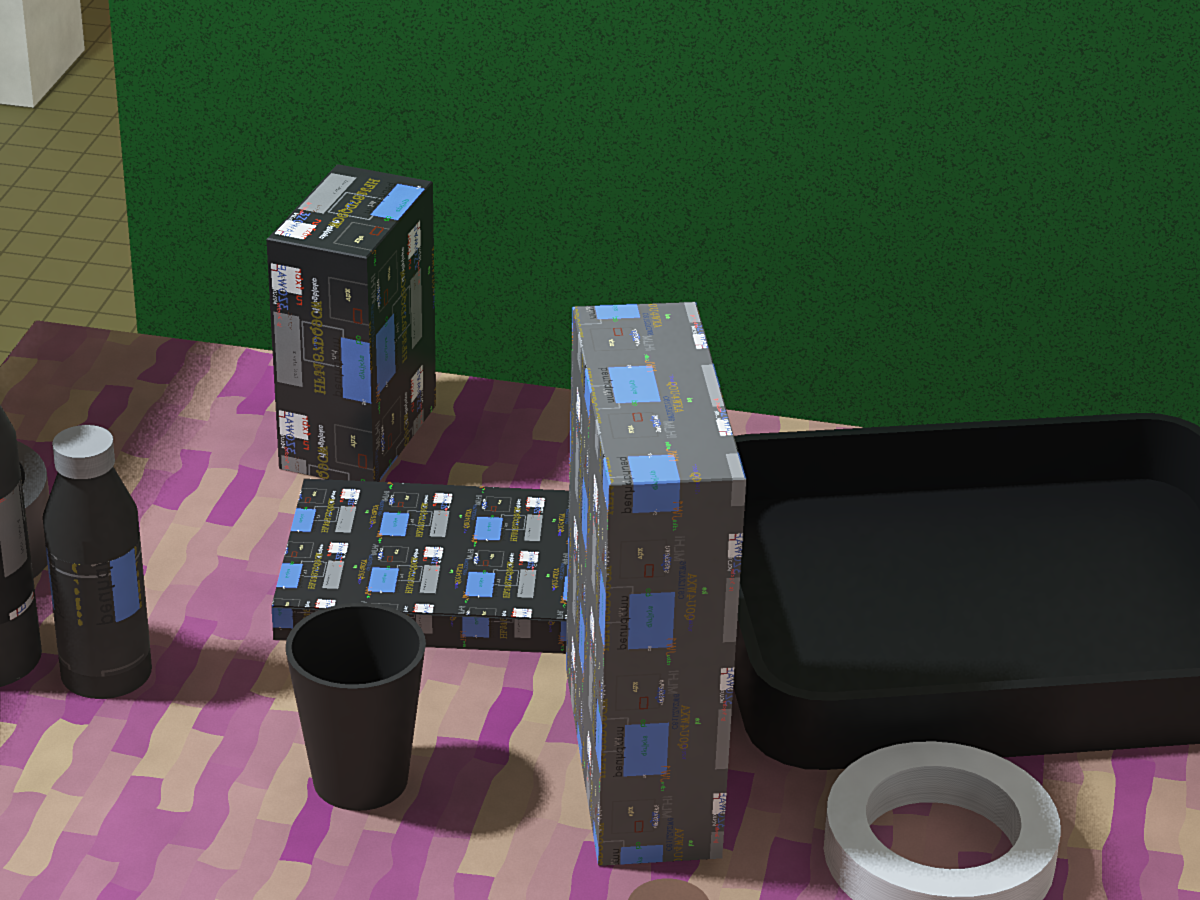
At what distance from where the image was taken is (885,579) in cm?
149.0

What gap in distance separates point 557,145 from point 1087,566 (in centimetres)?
49.9

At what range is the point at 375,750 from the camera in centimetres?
129.5

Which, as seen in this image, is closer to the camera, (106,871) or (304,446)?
(106,871)

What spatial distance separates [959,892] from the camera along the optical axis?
1.25 meters

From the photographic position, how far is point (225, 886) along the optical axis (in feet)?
4.18

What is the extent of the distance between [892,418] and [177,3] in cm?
57.0

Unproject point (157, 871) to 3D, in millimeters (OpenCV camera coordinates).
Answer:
(-215, 205, 1281)

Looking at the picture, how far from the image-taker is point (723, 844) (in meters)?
1.31

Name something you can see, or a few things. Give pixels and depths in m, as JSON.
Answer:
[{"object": "cup", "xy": [359, 717], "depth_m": 1.278}, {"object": "bottle", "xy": [95, 569], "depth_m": 1.344}]

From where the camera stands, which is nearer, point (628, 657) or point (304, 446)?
point (628, 657)

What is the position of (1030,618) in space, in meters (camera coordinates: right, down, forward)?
(0.239, 0.093, 1.462)

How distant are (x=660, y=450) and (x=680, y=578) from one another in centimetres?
6.0

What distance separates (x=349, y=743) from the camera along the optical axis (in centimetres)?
129.0

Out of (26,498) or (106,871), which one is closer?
(106,871)

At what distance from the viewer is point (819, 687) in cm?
140.7

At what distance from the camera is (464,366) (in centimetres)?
190.0

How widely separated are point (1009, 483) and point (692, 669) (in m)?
0.41
